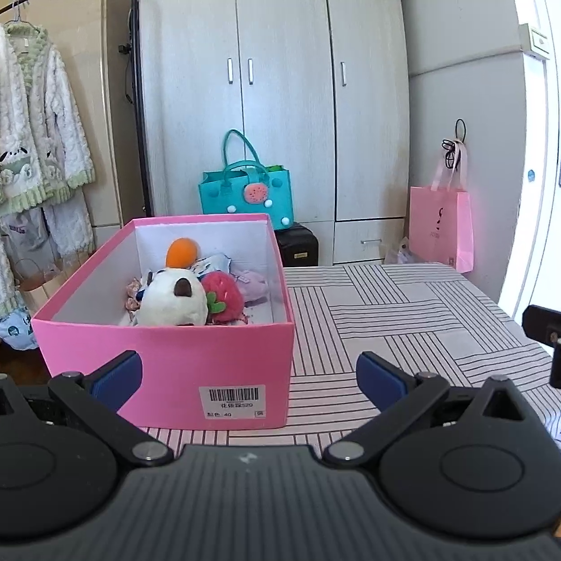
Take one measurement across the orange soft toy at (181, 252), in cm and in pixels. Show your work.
Real size ≈ 4.2 cm
Edges: (167, 252), (197, 254)
Size in the image = sqrt((197 - 167)^2 + (254 - 252)^2) = 30 px
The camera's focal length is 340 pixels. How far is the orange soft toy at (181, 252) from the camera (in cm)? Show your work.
Distance = focal length * real size / size in the image = 340 * 4.2 / 30 = 47.6 cm
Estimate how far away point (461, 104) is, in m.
0.85
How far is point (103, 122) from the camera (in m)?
1.14
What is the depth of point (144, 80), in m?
1.01
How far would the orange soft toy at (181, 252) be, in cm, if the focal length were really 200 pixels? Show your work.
Distance = focal length * real size / size in the image = 200 * 4.2 / 30 = 28.0 cm
